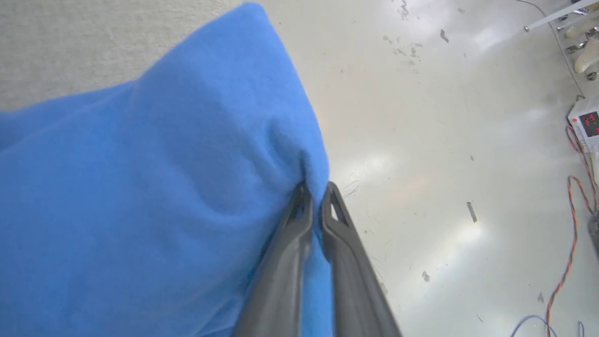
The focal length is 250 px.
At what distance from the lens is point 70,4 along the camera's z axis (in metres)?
0.151

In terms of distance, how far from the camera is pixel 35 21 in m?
0.141

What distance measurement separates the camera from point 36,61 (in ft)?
0.451

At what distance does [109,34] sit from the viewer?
5.75 inches

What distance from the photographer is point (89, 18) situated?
0.491ft

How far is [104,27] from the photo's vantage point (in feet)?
0.485

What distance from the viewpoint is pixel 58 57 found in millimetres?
140

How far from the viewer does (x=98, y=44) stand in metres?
0.145
